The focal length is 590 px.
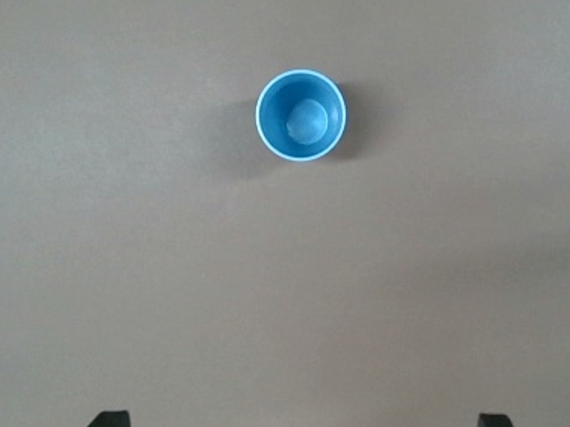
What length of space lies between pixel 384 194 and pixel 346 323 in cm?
14.4

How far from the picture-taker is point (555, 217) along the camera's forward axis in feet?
1.98

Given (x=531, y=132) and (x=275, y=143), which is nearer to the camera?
(x=275, y=143)

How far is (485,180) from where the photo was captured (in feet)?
1.98

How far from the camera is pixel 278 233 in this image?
24.52 inches

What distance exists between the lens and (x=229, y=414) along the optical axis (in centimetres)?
64.5

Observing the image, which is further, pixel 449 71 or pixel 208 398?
pixel 208 398

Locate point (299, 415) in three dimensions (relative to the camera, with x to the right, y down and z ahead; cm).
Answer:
(1.6, 22.2, 64.0)

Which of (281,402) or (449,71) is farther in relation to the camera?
(281,402)

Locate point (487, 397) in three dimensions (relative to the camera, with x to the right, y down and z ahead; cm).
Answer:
(22.4, 20.4, 62.6)

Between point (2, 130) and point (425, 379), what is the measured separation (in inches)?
20.29

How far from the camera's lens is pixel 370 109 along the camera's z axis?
0.60m

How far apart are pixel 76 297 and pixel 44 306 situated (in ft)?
0.12

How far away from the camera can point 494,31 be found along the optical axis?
58.9 cm

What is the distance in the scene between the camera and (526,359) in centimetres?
61.9

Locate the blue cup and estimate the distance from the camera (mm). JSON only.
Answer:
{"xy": [302, 118], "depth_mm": 602}

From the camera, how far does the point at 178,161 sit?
622mm

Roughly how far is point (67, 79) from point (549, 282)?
1.797 ft
